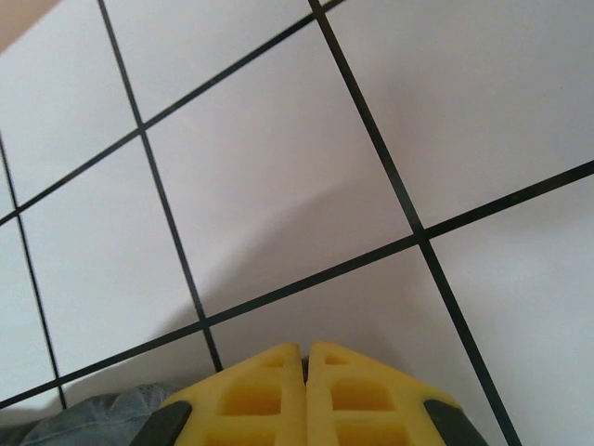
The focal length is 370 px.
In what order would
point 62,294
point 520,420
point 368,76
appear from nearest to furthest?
1. point 520,420
2. point 368,76
3. point 62,294

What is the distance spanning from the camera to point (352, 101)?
14.3 centimetres

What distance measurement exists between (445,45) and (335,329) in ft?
0.369

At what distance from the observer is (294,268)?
148 millimetres

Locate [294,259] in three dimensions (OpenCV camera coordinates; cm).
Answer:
(-0.1, 1.3, 14.9)

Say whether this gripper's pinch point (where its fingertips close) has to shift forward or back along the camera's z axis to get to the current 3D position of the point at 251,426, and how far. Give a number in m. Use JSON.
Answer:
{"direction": "back", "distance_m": 0.036}

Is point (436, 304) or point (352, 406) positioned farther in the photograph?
point (436, 304)

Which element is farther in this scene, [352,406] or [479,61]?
[479,61]

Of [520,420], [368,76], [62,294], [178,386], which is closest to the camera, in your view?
[520,420]

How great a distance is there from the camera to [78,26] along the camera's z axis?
199 millimetres

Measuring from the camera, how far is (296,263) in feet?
0.487

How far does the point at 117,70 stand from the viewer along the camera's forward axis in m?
0.188

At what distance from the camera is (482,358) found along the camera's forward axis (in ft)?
0.404

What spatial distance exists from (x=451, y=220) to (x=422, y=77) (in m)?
0.053

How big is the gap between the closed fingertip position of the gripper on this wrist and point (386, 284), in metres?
0.054

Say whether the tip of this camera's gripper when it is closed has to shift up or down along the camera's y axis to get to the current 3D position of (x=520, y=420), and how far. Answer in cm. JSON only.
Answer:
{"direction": "down", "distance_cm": 2.9}

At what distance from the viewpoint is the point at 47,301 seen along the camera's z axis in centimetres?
19.9

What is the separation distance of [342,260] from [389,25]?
0.301 ft

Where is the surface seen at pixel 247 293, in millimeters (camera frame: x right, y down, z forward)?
(-21, 28, 156)

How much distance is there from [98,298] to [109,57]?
12.5 cm

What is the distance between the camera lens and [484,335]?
0.123 m

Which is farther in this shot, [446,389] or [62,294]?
[62,294]

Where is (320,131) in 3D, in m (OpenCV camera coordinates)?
(0.010, -0.038, 0.147)

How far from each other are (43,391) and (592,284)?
0.255 metres

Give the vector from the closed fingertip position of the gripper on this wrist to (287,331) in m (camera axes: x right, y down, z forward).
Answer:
(-0.006, 0.008, 0.055)

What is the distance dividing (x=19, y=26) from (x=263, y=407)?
0.262 metres

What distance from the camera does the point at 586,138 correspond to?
4.54 inches
